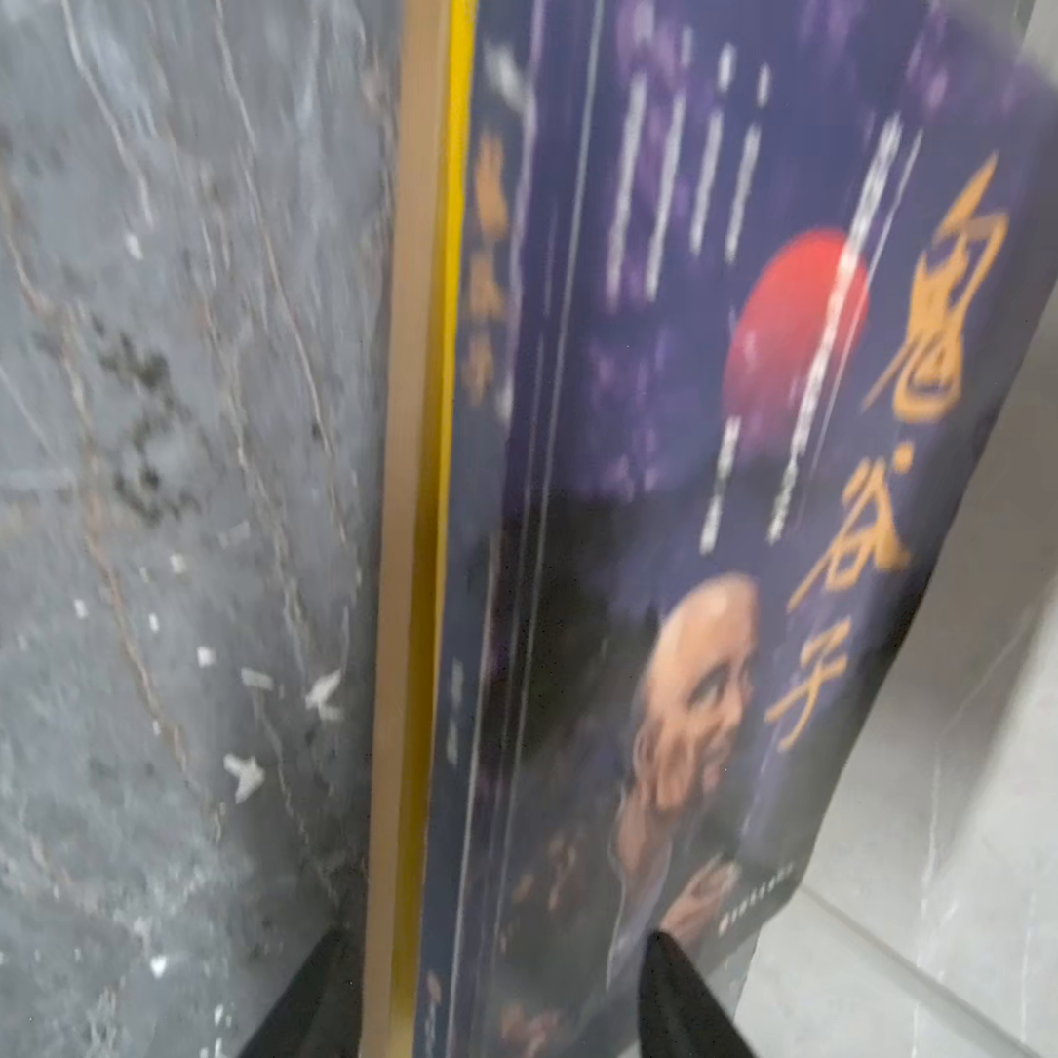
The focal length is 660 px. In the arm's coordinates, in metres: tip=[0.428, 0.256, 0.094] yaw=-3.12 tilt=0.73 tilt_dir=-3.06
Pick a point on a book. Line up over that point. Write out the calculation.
Book: pixel (779, 197)
Where the gripper would land: (276, 705)
Error right in the image ≈ 0.060 m
Error up in the image ≈ 0.094 m
Image right, in the arm's axes = (cos(yaw), sin(yaw)) = (cos(-3.12), sin(-3.12)) = (-1.000, -0.022)
Image up, in the arm's axes = (-sin(yaw), cos(yaw)) = (0.022, -1.000)
Move = error right × image right + error up × image up = 0.060 × (-1.000, -0.022) + 0.094 × (0.022, -1.000) = (-0.058, -0.095) m
Target = tip + move = (0.428, 0.256) + (-0.058, -0.095) = (0.370, 0.161) m
Distance to move = √((-0.058)² + (-0.095)²) = 0.111 m
Lined up before moving (within 0.02 m)? 0.111 ≥ 0.02, so no
